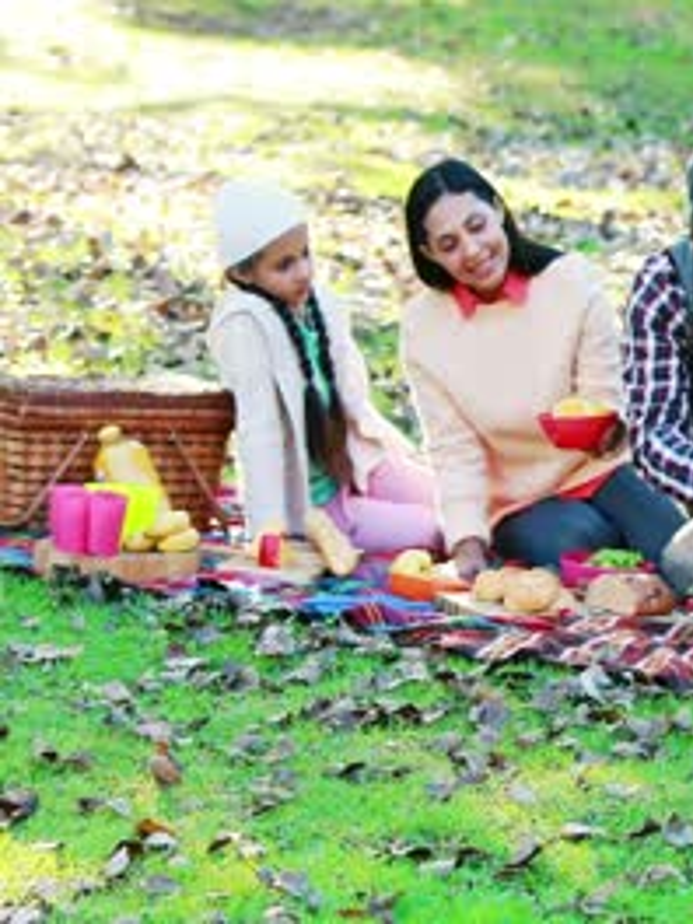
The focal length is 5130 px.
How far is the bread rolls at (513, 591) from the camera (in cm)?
1671.1
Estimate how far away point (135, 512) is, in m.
17.016
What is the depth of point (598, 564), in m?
17.734
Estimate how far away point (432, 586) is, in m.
17.156
